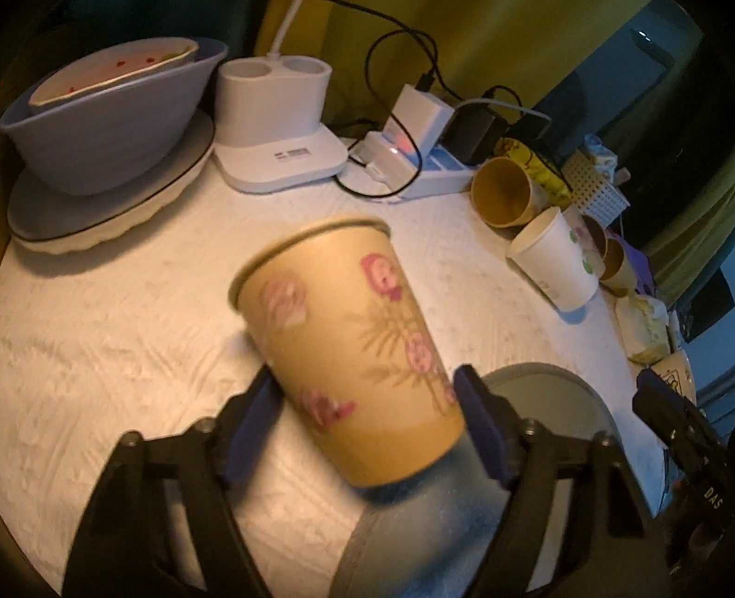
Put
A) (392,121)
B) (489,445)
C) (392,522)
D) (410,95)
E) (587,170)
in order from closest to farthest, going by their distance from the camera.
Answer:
(489,445) → (392,522) → (410,95) → (392,121) → (587,170)

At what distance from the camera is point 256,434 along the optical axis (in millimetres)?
84

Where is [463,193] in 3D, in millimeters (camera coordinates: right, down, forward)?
(105, -115, 283)

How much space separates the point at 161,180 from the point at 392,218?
166 millimetres

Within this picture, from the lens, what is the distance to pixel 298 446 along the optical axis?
0.353 feet

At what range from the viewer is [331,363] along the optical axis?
75 millimetres

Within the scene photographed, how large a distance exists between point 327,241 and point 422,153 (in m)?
0.192

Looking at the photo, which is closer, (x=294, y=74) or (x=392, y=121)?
(x=294, y=74)

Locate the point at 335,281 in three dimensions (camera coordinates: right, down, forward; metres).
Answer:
(-0.009, -0.005, 0.077)

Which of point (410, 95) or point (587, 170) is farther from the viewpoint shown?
point (587, 170)

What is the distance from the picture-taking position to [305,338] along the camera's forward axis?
0.076 meters

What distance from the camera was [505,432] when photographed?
0.070 metres

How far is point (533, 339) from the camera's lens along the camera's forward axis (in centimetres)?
20.2

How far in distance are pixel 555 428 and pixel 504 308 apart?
4.06 inches

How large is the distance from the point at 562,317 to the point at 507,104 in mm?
221

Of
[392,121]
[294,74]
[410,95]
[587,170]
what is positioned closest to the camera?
[294,74]

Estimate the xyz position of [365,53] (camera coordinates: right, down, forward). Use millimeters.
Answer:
(-1, -202, 169)

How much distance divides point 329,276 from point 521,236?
0.219 meters

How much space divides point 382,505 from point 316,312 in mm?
95

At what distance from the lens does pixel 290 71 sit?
0.151 meters

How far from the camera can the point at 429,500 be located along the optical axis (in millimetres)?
110

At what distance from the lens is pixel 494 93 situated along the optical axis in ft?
0.700

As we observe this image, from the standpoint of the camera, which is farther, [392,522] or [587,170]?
[587,170]
